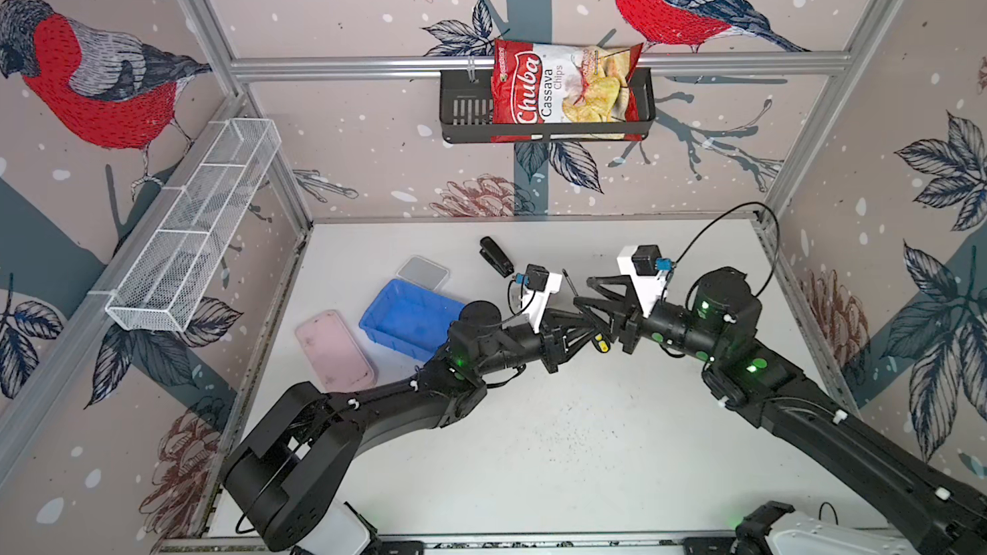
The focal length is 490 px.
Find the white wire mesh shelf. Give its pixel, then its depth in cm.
(158, 290), 70.7 cm
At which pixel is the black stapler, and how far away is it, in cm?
(502, 265), 110.7 cm
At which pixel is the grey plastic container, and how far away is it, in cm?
(422, 271), 111.2 cm
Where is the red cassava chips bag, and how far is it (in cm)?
(531, 82), 89.0 cm
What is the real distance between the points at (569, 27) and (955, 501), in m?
0.872
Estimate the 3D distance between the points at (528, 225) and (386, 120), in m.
0.433
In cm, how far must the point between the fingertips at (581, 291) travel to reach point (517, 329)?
10.8
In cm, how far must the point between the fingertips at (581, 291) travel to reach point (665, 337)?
13.7
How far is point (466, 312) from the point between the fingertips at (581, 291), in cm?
17.7
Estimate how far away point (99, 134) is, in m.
0.678
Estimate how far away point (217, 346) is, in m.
0.935
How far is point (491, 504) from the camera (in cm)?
81.6
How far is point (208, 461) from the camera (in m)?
0.894
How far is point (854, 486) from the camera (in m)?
0.481
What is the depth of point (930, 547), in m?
0.422
